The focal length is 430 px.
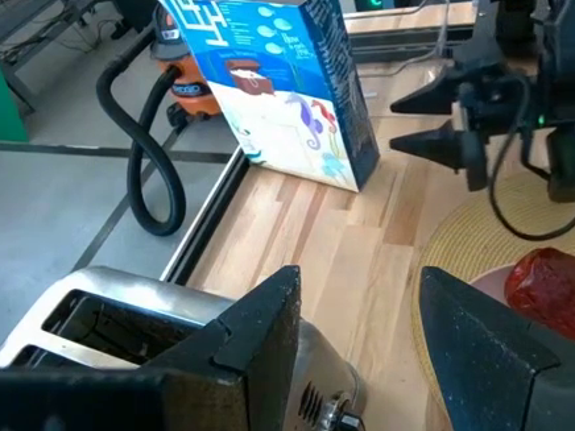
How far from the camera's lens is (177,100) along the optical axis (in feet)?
7.996

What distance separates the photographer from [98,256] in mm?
2113

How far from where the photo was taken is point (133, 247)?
6.795ft

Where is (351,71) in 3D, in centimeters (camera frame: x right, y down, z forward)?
(7.4, -16.5, 48.4)

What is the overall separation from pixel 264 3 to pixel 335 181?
9.83 inches

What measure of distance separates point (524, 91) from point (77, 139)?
3023 mm

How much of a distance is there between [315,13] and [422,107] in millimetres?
173

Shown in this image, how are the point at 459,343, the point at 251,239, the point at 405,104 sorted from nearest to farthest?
1. the point at 459,343
2. the point at 405,104
3. the point at 251,239

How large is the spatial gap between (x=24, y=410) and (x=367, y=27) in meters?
0.898

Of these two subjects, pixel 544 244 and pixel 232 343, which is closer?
pixel 232 343

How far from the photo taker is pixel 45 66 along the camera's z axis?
3759 mm

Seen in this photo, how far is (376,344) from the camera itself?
43.8 cm

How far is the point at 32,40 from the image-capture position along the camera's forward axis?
3432 mm

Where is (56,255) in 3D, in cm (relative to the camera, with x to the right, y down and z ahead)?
(-114.0, 19.5, 222.3)

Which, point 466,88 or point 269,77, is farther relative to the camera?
point 269,77

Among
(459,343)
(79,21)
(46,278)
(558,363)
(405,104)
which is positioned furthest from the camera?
(79,21)

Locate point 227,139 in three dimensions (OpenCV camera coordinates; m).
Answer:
(-0.326, -0.424, 2.399)

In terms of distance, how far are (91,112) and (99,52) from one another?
0.995 m

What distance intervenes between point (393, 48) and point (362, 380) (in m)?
0.583

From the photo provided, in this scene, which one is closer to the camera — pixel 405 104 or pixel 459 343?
pixel 459 343

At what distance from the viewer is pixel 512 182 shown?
0.502 meters

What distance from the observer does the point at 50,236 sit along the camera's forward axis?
7.662ft

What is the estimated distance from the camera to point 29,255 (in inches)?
90.23
